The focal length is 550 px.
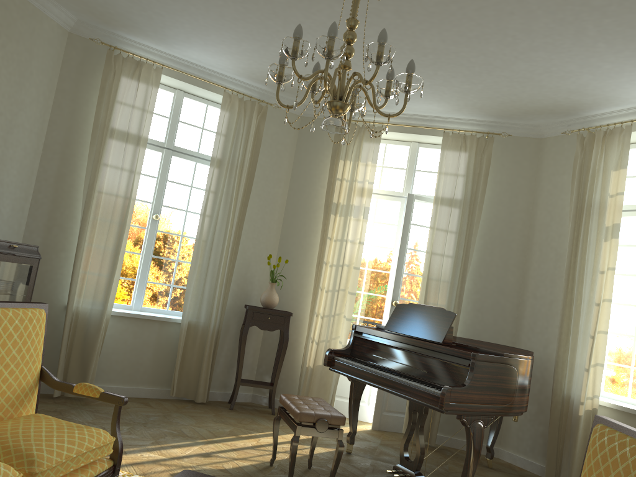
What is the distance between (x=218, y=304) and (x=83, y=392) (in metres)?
3.18

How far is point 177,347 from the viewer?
5988mm

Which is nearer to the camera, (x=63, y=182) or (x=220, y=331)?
(x=63, y=182)

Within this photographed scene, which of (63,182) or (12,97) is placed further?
(63,182)

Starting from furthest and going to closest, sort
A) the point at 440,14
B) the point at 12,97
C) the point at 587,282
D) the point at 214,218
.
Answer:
the point at 214,218, the point at 587,282, the point at 12,97, the point at 440,14

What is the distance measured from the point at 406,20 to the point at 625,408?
3.78 meters

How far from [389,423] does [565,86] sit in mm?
3913

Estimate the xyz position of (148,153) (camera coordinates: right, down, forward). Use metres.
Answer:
(-1.88, -0.95, 6.13)

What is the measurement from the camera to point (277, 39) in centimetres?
504

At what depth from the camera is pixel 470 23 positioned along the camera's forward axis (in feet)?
13.8

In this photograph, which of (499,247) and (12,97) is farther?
(499,247)

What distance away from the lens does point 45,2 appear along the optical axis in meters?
4.98

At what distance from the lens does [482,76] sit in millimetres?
5074

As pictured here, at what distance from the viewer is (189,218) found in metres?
6.38

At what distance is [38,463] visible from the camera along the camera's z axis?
7.24 ft

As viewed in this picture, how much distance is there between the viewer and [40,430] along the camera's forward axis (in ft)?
7.98

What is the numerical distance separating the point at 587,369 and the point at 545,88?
8.47 feet

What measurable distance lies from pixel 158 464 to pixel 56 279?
2338 millimetres

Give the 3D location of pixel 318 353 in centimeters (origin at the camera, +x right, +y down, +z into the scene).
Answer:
(0, 129, 617)

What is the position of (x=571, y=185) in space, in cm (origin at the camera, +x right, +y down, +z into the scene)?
(262, -55, 571)

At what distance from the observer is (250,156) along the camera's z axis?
6282 millimetres

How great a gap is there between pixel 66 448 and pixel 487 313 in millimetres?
4683

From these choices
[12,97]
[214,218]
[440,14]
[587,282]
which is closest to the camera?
[440,14]
